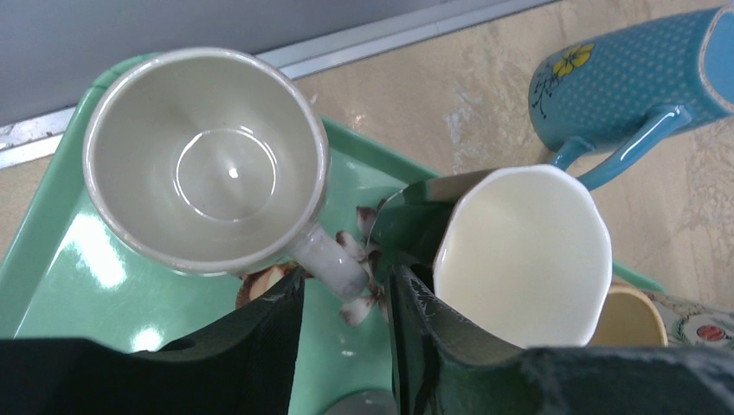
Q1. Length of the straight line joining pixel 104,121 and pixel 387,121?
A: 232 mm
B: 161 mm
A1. B: 161 mm

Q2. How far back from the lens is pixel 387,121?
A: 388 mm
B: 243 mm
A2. B: 243 mm

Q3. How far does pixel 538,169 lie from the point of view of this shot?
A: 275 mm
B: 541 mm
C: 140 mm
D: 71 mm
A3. C: 140 mm

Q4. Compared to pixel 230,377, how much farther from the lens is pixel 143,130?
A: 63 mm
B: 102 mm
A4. A: 63 mm

